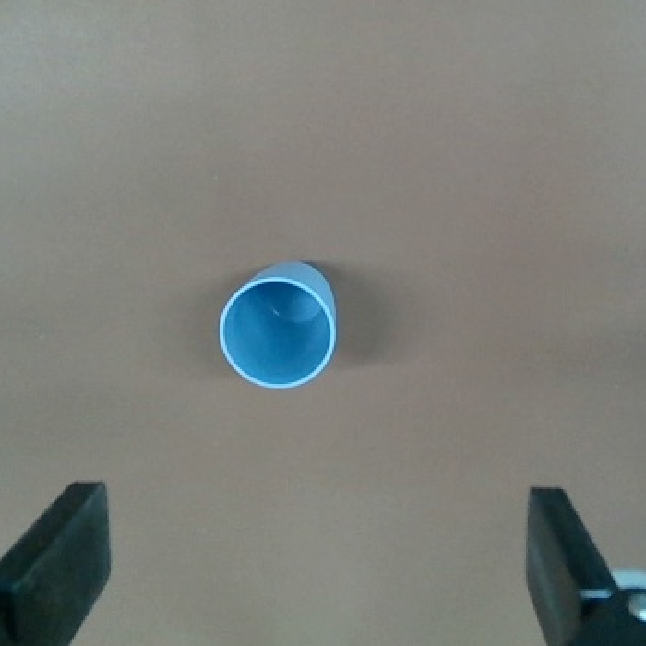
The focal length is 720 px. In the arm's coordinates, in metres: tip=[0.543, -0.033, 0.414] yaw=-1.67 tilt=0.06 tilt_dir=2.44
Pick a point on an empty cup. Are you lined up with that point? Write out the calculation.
Empty cup: at (279, 325)
Spot straight below the gripper: (370, 233)
Offset right in the image ~ -0.074 m
Offset up in the image ~ -0.073 m
Image right, in the arm's axes = (cos(yaw), sin(yaw)) = (cos(-1.67), sin(-1.67)) = (-0.099, -0.995)
Image up, in the arm's axes = (-sin(yaw), cos(yaw)) = (0.995, -0.099)
Move = offset right * image right + offset up * image up = -0.074 * (-0.099, -0.995) + (-0.073) * (0.995, -0.099) = (-0.065, 0.081) m
Target = tip + move = (0.543, -0.033) + (-0.065, 0.081) = (0.478, 0.048) m
Distance to move = sqrt((-0.065)**2 + 0.081**2) = 0.104 m
Lined up (within 0.02 m)? 0.104 >= 0.02, so no
